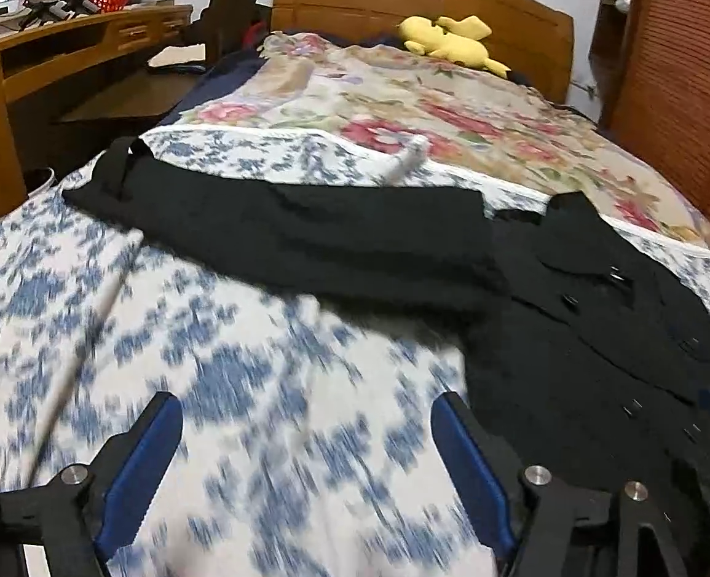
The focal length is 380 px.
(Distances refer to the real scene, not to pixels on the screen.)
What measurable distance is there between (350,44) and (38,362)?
4.800 feet

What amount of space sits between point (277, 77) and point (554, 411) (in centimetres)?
92.5

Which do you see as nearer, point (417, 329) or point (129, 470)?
point (129, 470)

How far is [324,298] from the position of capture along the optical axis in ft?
0.895

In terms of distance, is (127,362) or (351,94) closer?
(127,362)

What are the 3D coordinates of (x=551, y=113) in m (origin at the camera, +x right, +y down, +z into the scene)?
(0.756, -0.648, 1.176)

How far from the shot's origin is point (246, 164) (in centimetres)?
41.9

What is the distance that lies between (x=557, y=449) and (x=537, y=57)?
1.807 meters

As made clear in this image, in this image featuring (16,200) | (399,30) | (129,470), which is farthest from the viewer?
(399,30)

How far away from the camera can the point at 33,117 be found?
26.32 inches

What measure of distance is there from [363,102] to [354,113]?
0.365 ft

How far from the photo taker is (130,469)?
67 mm

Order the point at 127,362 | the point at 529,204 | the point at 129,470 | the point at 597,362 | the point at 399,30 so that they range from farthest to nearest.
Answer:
the point at 399,30, the point at 529,204, the point at 597,362, the point at 127,362, the point at 129,470

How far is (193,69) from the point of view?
1024 millimetres

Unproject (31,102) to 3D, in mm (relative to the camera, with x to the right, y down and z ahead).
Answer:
(-826, -516, 632)

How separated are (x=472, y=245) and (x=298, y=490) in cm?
20.9

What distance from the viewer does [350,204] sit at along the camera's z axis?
32.2 cm

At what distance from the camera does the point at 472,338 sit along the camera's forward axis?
253 millimetres

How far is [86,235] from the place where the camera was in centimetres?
28.7

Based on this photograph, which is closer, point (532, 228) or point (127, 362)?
point (127, 362)

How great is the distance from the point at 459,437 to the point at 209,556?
127mm

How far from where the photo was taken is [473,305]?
26.1 centimetres

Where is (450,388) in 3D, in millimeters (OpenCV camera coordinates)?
(64, 64, 237)
